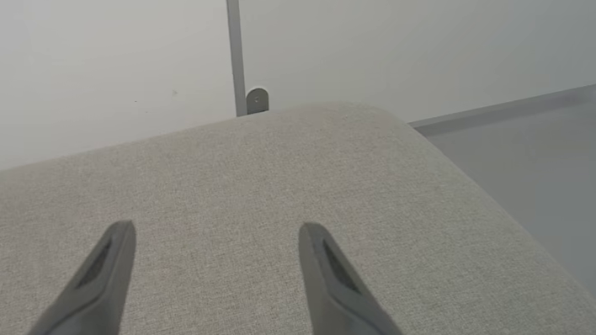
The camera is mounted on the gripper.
As far as I can tell, pixel (487, 103) is 39 inches from the camera.
When pixel (369, 160) and pixel (564, 305) are compared by camera distance, the farther is pixel (369, 160).
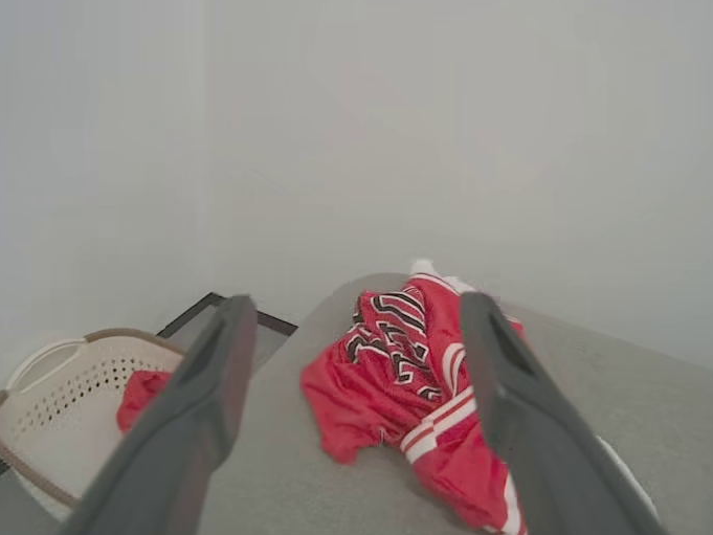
As far as I can tell, pixel (162, 485) is 3 inches from the camera.
When pixel (702, 9) and pixel (683, 208) are compared by camera distance, the farther is pixel (683, 208).
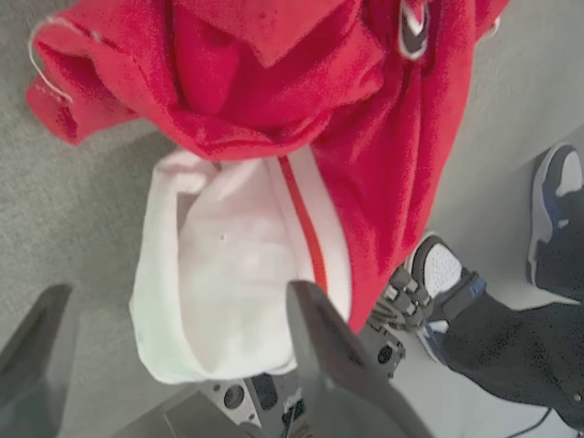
As far as I can tell, pixel (344, 246) is 7 inches from the camera.
When pixel (538, 111) and pixel (169, 104) are compared by camera distance, the farther is pixel (538, 111).
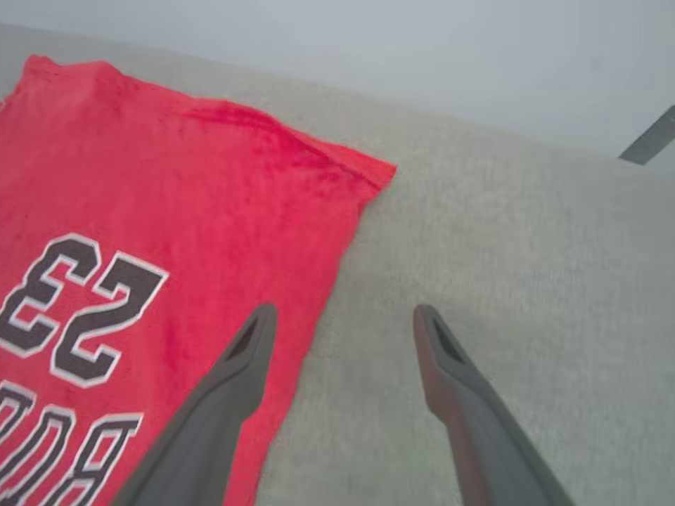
As far as I can tell, pixel (610, 204) is 10 inches from the camera.
When pixel (647, 58) and pixel (115, 151) are compared by camera distance, the farther is pixel (647, 58).
